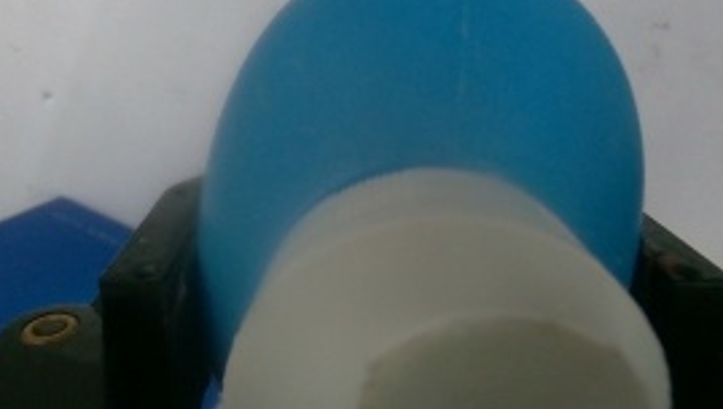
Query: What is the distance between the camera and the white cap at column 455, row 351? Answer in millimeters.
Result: Around 52 millimeters.
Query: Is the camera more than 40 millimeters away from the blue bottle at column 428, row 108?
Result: Yes.
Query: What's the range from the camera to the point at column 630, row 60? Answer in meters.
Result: Around 0.305 meters.
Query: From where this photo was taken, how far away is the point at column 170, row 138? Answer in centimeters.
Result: Around 32.1 centimeters.
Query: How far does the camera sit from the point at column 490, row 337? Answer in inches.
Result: Around 2.1 inches.
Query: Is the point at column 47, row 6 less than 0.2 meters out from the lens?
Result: No.
